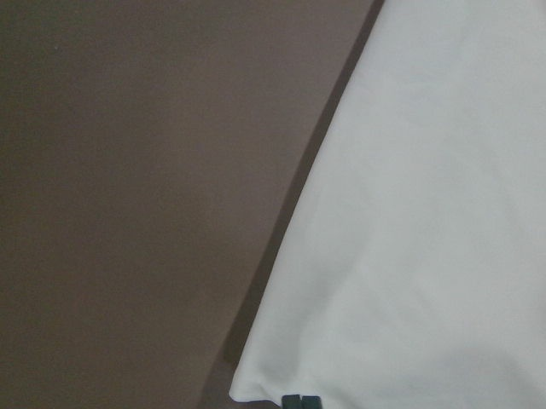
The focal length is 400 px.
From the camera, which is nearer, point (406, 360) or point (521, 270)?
point (406, 360)

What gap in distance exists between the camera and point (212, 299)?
231 mm

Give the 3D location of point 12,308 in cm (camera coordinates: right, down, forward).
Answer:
(-13.9, 5.4, 21.1)

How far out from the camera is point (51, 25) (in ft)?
0.755

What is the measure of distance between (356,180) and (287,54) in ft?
0.303

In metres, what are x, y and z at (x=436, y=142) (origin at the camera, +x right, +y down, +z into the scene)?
(0.110, -0.043, 0.267)

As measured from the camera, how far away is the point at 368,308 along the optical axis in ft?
0.787

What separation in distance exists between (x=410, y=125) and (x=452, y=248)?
0.085 m

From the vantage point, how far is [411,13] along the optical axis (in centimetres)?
27.5

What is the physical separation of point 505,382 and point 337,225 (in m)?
0.149

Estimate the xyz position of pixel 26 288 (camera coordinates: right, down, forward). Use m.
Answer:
(-0.133, 0.044, 0.213)

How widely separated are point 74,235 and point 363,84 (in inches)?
7.90

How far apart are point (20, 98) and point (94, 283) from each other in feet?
0.369

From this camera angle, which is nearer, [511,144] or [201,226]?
[201,226]

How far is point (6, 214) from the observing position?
8.50 inches

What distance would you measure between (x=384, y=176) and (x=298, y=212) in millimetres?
62

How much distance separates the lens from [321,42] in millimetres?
260

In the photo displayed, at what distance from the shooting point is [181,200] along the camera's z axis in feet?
0.765

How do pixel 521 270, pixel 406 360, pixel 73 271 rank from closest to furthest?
pixel 73 271, pixel 406 360, pixel 521 270

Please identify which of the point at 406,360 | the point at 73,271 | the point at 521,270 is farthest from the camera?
the point at 521,270

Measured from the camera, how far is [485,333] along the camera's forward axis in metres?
0.255

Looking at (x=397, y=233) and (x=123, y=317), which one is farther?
(x=397, y=233)

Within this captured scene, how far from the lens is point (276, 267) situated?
23.6 centimetres
